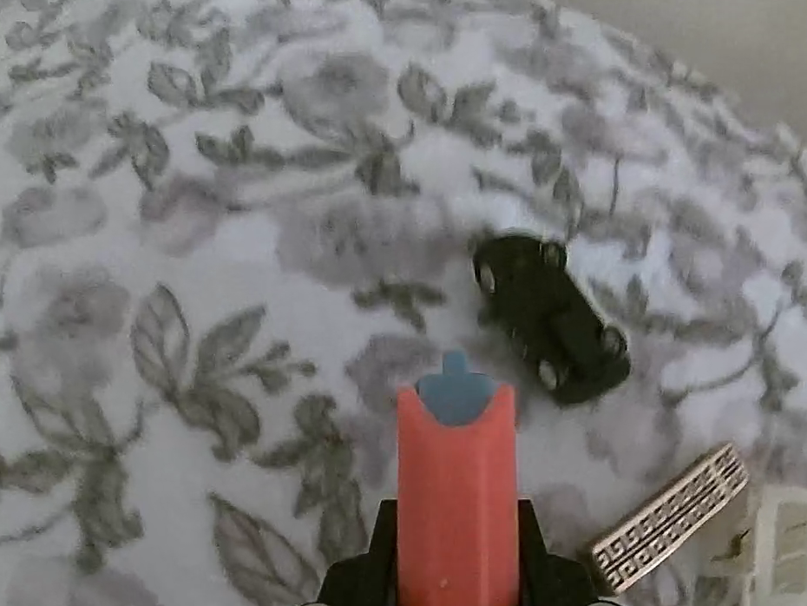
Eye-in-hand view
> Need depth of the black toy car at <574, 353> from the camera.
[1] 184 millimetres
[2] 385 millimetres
1
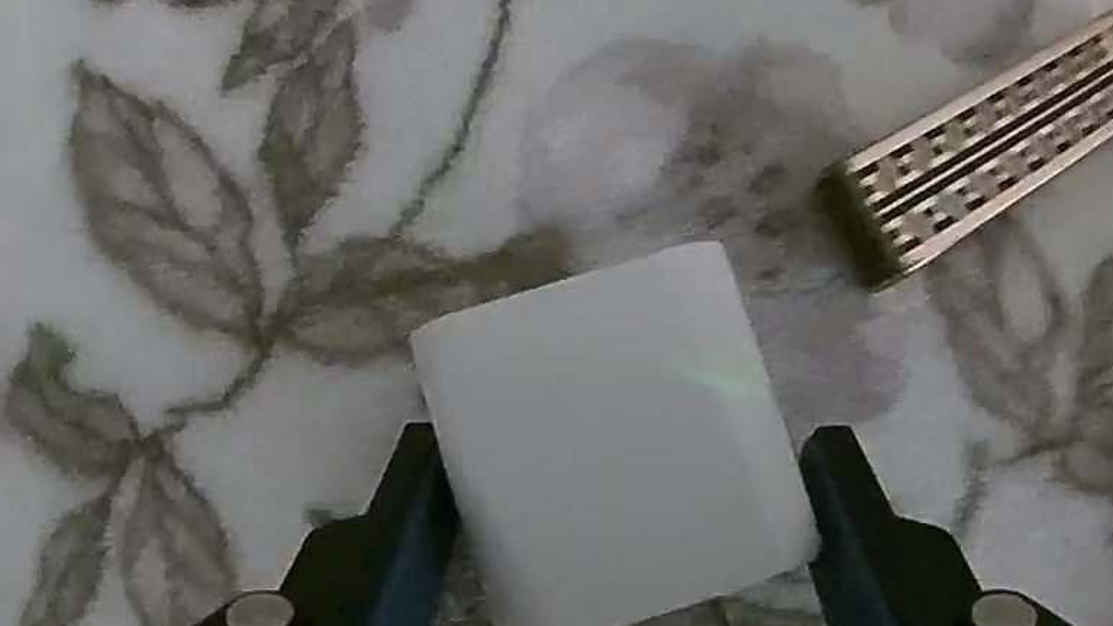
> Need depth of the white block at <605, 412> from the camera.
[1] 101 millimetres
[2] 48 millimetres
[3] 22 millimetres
1
